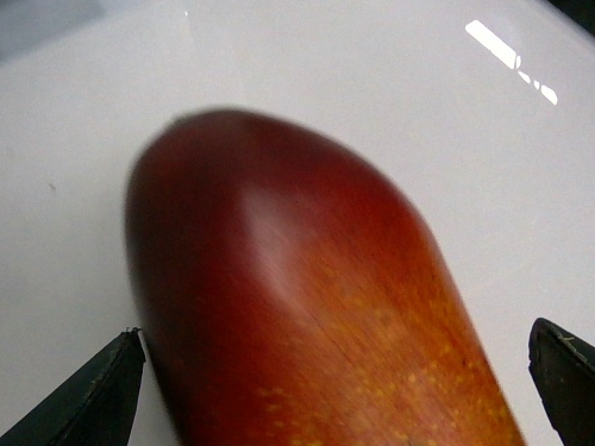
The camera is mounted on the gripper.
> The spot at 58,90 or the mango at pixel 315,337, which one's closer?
the mango at pixel 315,337
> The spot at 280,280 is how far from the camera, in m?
0.076 m
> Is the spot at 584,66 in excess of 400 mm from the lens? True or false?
false
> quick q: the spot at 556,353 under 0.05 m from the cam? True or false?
false
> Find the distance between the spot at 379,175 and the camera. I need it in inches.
3.8 in
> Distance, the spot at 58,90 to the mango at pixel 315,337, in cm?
13.6 cm
